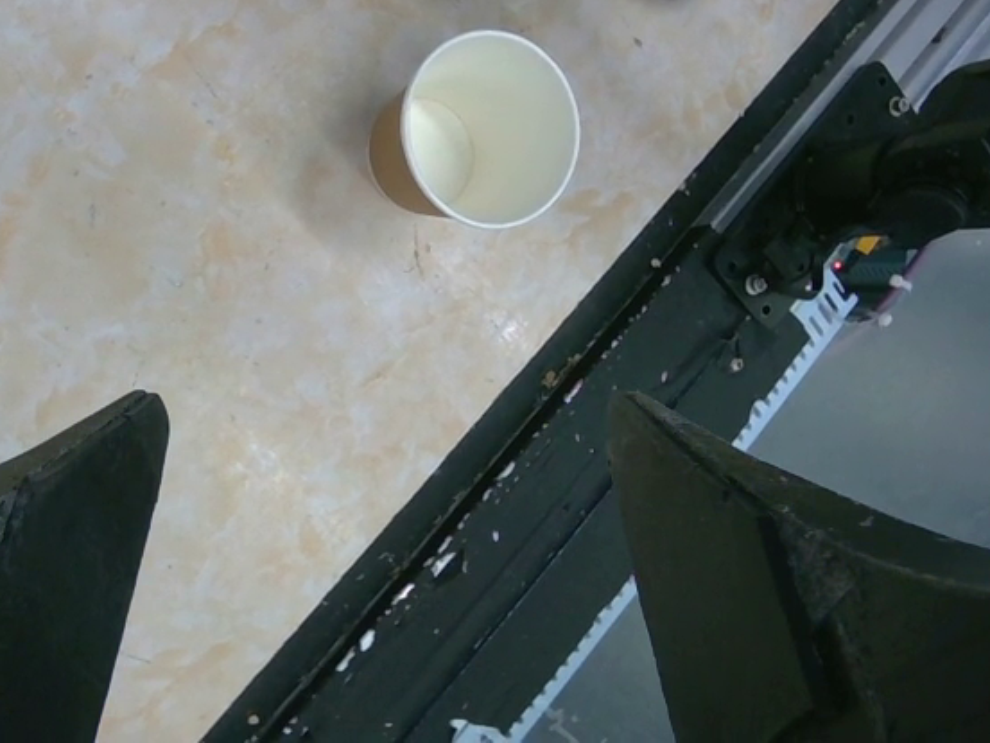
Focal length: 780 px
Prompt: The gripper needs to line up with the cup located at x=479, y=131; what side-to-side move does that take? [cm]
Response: Right 5.2 cm.

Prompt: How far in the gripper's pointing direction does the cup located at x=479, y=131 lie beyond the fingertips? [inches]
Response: About 10.7 in.

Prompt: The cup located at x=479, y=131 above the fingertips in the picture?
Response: Yes.

